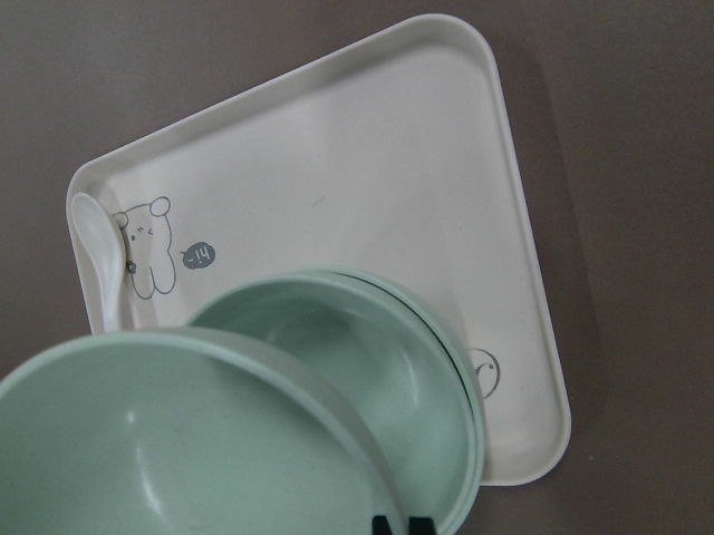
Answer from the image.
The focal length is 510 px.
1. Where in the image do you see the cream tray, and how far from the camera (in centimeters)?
(368,146), 26.5 centimeters
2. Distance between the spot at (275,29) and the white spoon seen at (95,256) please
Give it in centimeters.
19.6 centimeters.
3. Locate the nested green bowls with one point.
(385,357)
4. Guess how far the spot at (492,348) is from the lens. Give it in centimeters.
24.6 centimeters.
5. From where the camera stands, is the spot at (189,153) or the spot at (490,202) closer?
The spot at (490,202).
